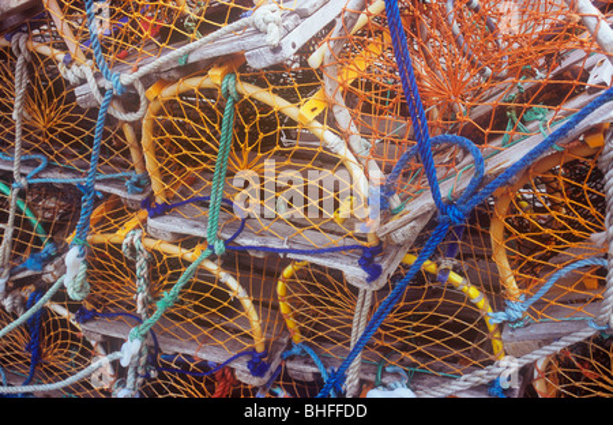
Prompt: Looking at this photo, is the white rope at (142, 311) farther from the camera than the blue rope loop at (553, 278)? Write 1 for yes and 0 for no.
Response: 1

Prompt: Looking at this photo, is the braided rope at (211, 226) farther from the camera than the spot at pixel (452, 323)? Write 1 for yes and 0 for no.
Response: 0

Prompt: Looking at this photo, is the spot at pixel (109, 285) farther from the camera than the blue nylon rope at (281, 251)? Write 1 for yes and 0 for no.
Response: 1

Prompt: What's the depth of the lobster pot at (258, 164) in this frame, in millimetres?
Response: It's 1298 millimetres away.

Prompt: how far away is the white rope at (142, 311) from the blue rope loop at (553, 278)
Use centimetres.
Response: Best guess: 84.7 centimetres.

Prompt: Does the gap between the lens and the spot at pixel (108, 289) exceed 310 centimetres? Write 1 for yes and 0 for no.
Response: 0

